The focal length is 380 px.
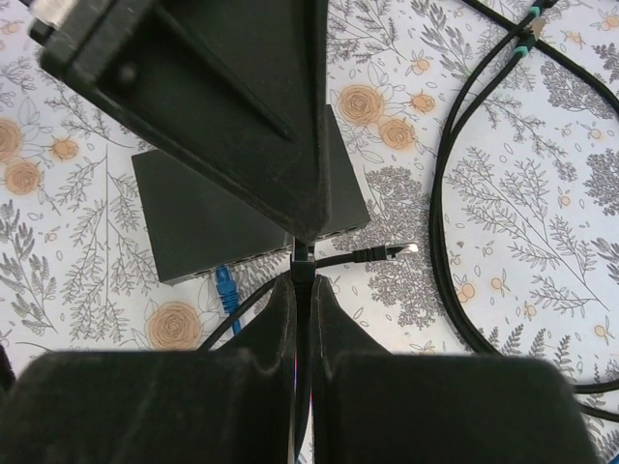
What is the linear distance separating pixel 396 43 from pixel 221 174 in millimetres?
305

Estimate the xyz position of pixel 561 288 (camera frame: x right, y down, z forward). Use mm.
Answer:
(202, 42, 302)

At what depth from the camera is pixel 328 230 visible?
279 millimetres

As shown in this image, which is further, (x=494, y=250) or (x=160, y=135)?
(x=494, y=250)

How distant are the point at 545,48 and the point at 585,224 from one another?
0.165m

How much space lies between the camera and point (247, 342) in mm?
82

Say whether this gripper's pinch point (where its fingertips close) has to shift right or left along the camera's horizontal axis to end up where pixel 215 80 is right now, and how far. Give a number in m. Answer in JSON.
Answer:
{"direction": "left", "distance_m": 0.023}

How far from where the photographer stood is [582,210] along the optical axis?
0.317 metres

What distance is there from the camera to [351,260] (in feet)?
0.971

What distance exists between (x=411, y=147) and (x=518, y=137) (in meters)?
0.096

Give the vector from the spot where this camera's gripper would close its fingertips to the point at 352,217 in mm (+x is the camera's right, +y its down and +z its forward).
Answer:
(33, -33, 132)

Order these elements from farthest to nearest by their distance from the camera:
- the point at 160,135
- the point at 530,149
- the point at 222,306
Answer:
the point at 530,149 → the point at 222,306 → the point at 160,135

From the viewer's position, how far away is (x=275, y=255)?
29.9cm

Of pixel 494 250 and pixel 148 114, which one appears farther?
pixel 494 250

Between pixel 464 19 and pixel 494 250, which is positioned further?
pixel 464 19

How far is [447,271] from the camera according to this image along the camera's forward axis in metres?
0.291

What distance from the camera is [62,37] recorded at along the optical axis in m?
0.073

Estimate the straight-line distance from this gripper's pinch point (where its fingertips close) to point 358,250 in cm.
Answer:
15.1

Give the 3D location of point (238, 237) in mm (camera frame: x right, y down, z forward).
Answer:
(-52, 1, 275)

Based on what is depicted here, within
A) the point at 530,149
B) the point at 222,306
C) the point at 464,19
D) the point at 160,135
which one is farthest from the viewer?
the point at 464,19

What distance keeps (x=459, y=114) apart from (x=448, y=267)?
13.7cm

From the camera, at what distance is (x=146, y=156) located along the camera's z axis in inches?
11.26

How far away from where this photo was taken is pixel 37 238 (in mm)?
294

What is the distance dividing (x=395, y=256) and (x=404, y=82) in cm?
15.7

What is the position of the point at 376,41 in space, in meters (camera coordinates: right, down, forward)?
(0.061, -0.177, 0.343)

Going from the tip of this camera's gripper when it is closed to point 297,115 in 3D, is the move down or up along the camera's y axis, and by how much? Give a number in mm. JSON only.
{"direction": "up", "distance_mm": 54}

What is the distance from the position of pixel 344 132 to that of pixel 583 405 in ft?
0.921
